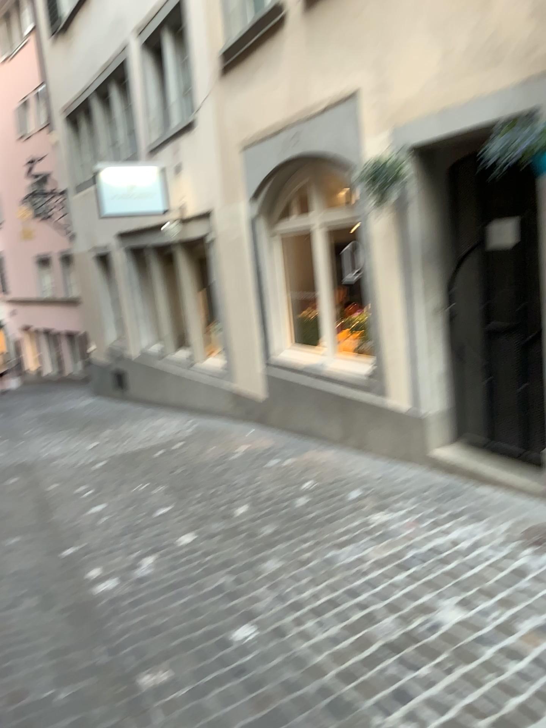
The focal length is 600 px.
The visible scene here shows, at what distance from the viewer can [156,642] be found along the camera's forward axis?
2.64 metres

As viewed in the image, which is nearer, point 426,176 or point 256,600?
point 256,600

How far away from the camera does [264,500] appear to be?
4133mm

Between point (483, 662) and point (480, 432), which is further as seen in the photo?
point (480, 432)

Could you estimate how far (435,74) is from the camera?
3.53 m

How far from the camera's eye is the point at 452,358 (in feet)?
13.6

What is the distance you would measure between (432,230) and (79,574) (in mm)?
3035

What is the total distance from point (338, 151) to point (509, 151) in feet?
5.06

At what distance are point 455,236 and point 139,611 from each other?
2902 millimetres

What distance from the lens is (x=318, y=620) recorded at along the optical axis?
2.59m

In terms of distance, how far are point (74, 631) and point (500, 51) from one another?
356 centimetres

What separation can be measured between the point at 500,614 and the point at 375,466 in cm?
209

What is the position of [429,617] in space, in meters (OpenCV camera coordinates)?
(0.64, 1.04, 2.47)

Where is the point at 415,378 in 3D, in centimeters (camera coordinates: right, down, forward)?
(98, 11, 419)

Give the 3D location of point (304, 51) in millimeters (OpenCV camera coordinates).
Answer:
(222, -2282, 4434)

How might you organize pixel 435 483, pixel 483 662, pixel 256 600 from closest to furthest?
pixel 483 662 → pixel 256 600 → pixel 435 483

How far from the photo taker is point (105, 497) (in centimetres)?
475

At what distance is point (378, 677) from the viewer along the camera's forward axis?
2.18m

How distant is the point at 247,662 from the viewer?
2.40 metres

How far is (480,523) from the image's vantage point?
3.19 meters

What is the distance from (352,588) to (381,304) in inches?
87.6

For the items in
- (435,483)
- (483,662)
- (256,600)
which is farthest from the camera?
(435,483)
